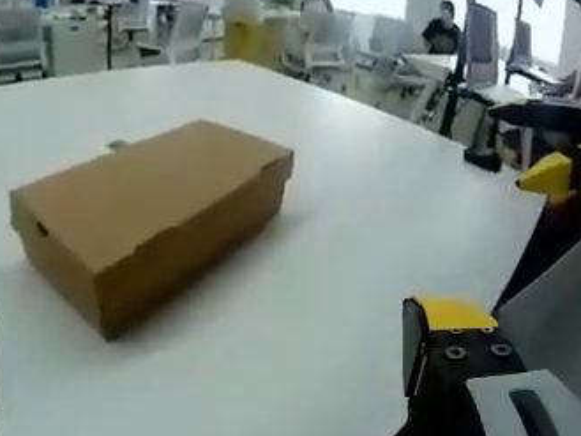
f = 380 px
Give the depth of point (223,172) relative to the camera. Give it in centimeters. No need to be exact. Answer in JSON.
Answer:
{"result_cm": 39}
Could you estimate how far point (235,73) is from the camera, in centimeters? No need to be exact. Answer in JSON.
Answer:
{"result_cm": 116}
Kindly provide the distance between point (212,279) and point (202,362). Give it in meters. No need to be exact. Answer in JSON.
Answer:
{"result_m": 0.11}
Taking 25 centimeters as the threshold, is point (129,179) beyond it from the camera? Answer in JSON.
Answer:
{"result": true}
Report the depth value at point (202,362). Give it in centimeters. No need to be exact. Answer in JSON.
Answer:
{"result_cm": 30}
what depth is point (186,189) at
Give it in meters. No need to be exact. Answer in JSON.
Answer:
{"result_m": 0.35}
